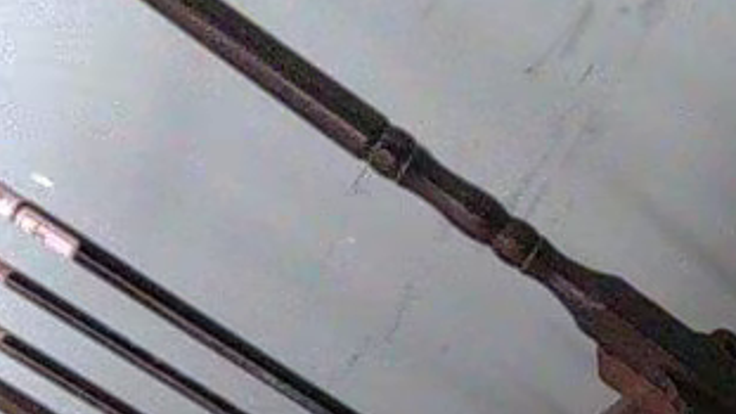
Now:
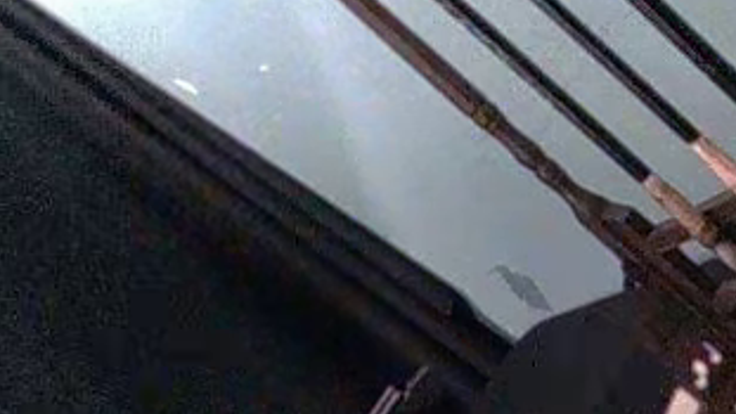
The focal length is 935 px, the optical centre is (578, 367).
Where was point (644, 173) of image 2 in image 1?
out of view
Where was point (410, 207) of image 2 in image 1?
out of view
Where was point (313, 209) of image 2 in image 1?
out of view
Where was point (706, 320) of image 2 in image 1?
out of view
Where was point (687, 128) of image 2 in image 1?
out of view
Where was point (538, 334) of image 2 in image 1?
out of view
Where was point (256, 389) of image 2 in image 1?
out of view
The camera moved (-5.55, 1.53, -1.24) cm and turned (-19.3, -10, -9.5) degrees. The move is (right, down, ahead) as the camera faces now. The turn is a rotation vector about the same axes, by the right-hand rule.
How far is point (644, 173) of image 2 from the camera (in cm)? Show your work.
Same point in image 1: out of view, so can't triangulate
Depth by eye ≈ 40.3 cm
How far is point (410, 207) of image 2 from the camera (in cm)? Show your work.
Same point in image 1: out of view, so can't triangulate
Depth by eye ≈ 95.0 cm
